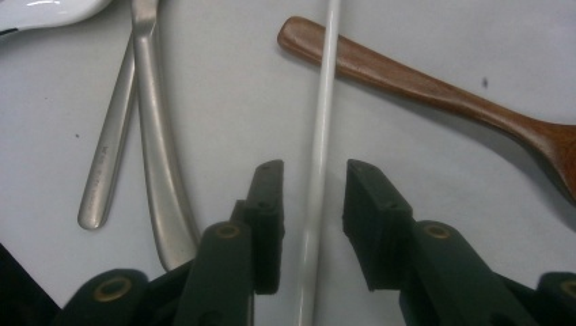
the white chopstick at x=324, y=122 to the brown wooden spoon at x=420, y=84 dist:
4.1 centimeters
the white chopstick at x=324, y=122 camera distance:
12.8 centimeters
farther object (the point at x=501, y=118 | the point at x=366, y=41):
The point at x=366, y=41
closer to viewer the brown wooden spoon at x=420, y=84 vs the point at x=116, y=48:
The brown wooden spoon at x=420, y=84
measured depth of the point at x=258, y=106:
13.2 centimeters
